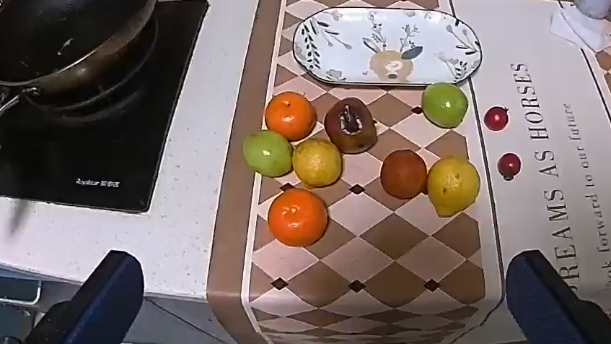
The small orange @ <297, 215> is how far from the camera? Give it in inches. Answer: 18.2in
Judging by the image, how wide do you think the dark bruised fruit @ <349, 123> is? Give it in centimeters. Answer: 5.6cm
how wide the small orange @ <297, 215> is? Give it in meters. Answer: 0.065m
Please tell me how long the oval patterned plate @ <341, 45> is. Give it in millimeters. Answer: 281mm
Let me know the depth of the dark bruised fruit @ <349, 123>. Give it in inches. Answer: 20.3in
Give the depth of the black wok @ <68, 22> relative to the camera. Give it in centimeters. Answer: 63.4cm
